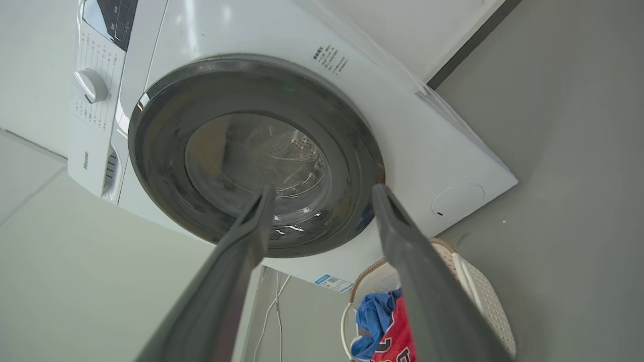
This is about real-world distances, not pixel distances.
How far is the point at (346, 157) away from the point at (508, 205)? Roughly is fine.
approx 16 inches
How far does the camera sit from the point at (118, 148)? Roughly is fine.
Roughly 19 inches from the viewpoint.
How far does the point at (41, 145) lie from the point of view of this shot? Roughly is fine.
It's about 46 inches away.
